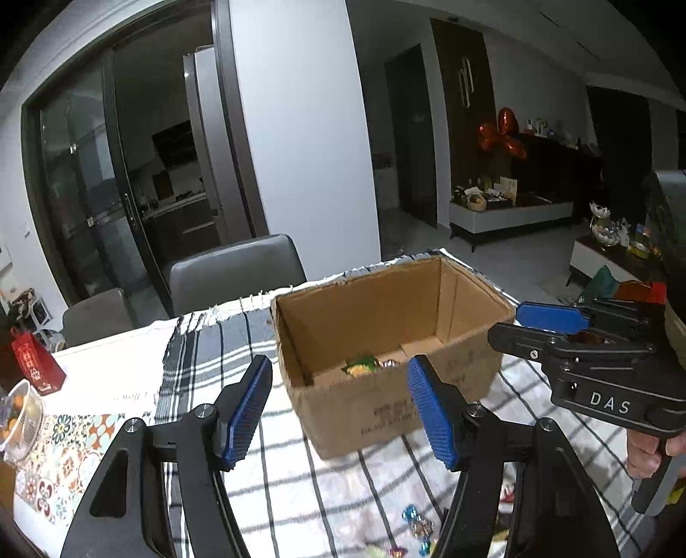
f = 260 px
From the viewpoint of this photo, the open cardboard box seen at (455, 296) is 33.5cm away.
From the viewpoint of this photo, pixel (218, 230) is 148.1cm away.
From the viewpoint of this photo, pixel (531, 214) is 215.3cm away.
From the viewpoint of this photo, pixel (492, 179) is 217.8cm away.
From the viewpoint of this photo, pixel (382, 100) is 272.7cm away.
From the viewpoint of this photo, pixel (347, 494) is 23.0cm away.
